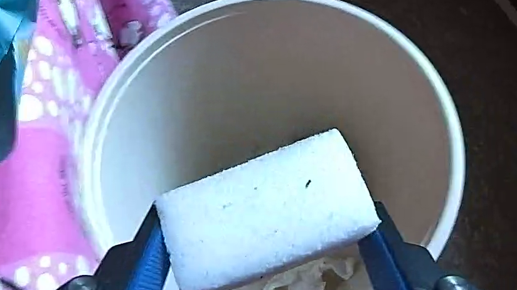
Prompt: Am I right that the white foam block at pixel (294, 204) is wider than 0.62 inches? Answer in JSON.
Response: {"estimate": true}

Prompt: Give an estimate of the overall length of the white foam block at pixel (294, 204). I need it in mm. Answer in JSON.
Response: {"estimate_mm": 58}

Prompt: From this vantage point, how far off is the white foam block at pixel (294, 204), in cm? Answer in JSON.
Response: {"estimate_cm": 10.4}

